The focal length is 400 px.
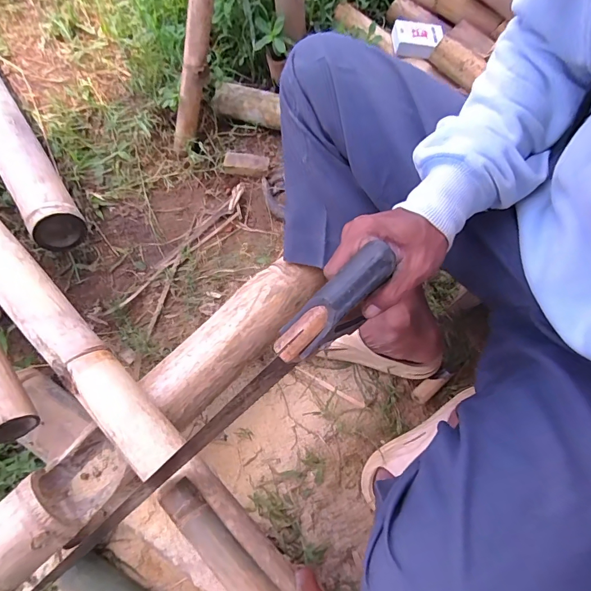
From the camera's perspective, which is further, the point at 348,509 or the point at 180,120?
the point at 180,120

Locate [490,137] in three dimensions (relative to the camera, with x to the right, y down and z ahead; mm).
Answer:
(167, -135, 338)

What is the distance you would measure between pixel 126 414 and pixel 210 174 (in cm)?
51.4

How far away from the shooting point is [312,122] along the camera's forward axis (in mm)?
453

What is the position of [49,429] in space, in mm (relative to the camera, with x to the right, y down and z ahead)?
(-351, 192, 586)

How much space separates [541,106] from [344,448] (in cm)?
50.7

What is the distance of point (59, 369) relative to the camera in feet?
1.57

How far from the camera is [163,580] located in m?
0.57

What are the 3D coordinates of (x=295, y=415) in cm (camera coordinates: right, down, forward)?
(0.1, 19.7, 65.6)

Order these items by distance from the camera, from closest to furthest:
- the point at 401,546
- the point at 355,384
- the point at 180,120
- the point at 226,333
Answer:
the point at 401,546
the point at 226,333
the point at 355,384
the point at 180,120

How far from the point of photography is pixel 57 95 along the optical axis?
0.80 meters

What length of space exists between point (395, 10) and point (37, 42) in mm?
739

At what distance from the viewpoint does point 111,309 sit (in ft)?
2.37

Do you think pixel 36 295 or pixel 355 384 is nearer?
pixel 36 295

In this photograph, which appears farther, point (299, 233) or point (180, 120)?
point (180, 120)

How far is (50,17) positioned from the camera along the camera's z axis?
2.760 ft

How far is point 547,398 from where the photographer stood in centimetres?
32.7

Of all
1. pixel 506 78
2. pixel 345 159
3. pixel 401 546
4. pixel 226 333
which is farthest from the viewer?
pixel 226 333

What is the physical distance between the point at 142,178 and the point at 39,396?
434 millimetres

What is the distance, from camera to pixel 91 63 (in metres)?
0.82

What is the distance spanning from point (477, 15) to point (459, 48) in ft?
0.42

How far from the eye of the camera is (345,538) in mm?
587

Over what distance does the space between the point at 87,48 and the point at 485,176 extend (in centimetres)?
84.9
